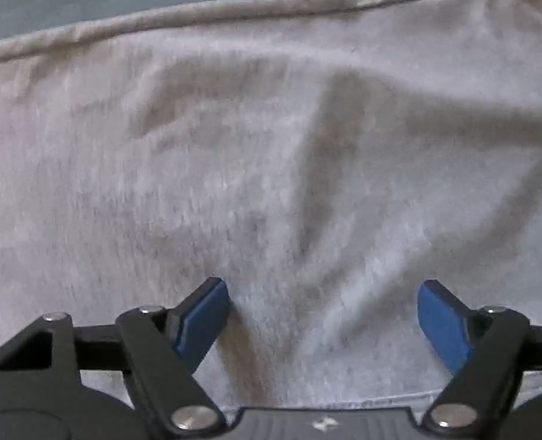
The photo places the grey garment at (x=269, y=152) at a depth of 17.9 cm.
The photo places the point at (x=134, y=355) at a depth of 8.3 cm.
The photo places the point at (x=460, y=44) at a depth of 20.4 cm.
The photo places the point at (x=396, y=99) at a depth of 18.8 cm.
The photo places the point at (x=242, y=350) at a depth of 15.0 cm.
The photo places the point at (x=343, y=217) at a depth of 16.9 cm.
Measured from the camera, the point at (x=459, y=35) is 20.6 cm away.
